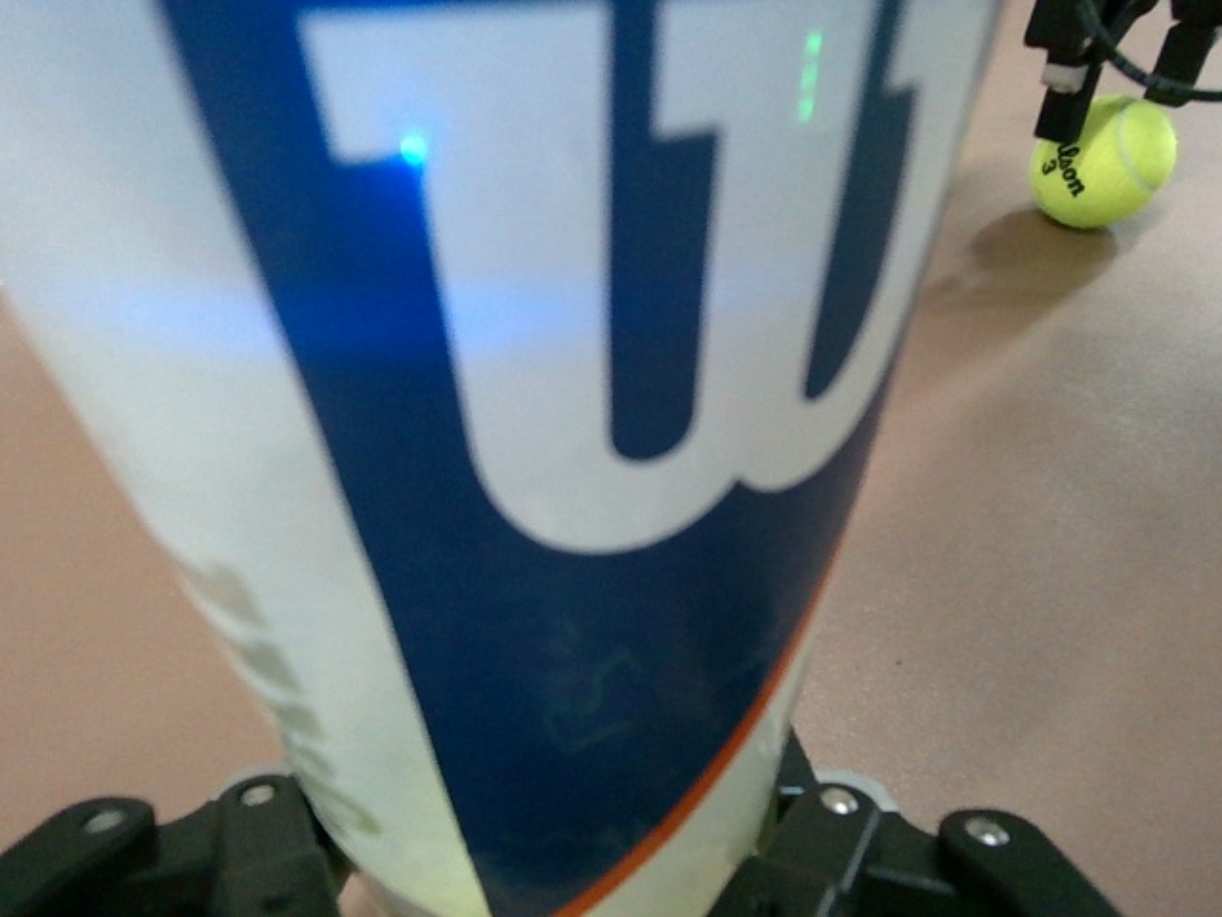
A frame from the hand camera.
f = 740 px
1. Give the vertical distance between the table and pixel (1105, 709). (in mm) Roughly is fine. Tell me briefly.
It's 0 millimetres up.
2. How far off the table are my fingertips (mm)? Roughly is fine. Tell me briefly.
The tips are 42 millimetres up.
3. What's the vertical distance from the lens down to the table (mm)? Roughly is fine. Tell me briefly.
It's 201 millimetres up.
